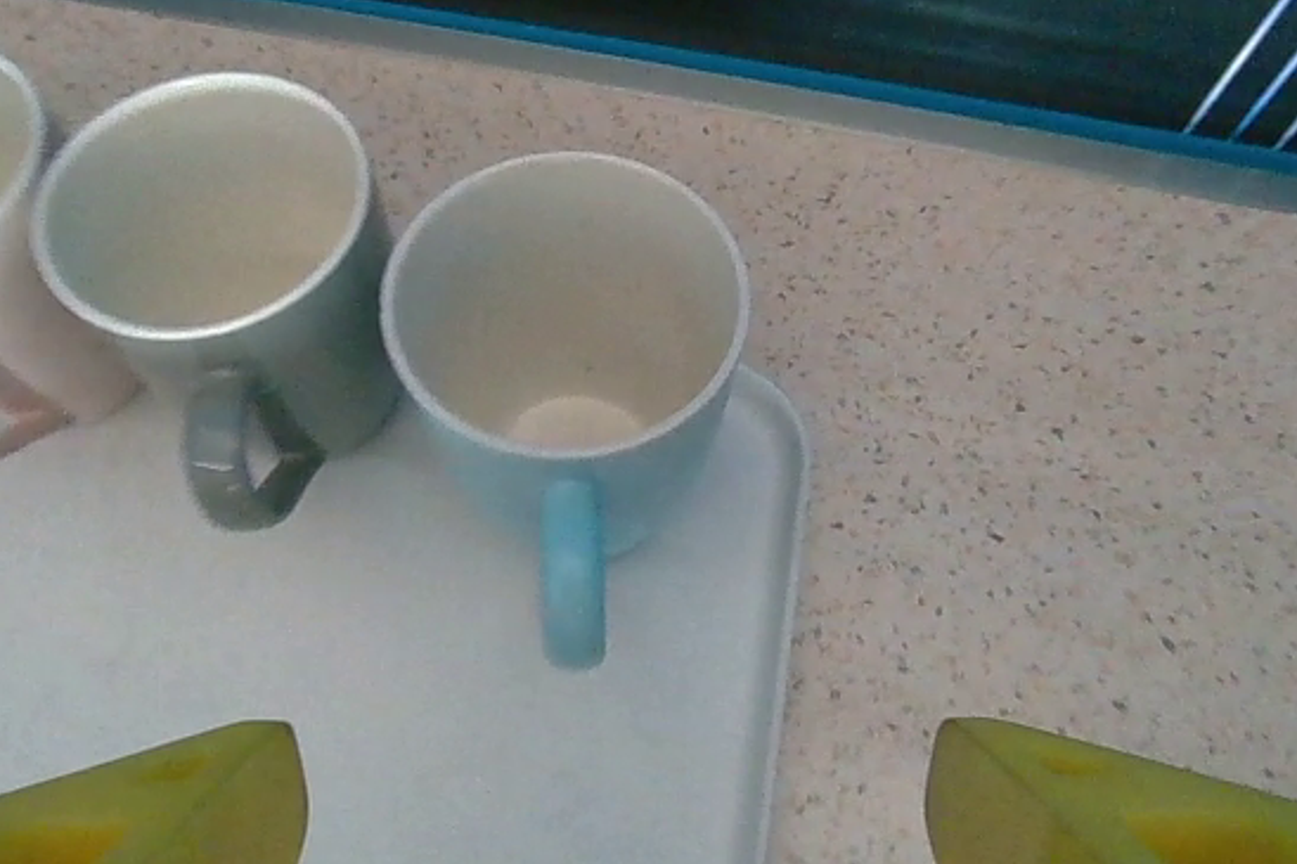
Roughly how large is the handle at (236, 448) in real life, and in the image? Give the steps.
Actual size ≈ 3.6 cm
Edge pixels: (194, 397), (288, 512)
Size in the image = √((288 - 194)² + (512 - 397)²) = 149 px
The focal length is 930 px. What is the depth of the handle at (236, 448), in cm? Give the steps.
Depth = focal length · actual size / size in the image = 930 · 3.6 / 149 = 22.5 cm
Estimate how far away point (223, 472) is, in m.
0.210
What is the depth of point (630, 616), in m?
0.279
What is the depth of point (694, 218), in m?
0.217
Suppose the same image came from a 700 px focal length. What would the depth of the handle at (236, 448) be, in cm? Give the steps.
Depth = focal length · actual size / size in the image = 700 · 3.6 / 149 = 16.9 cm
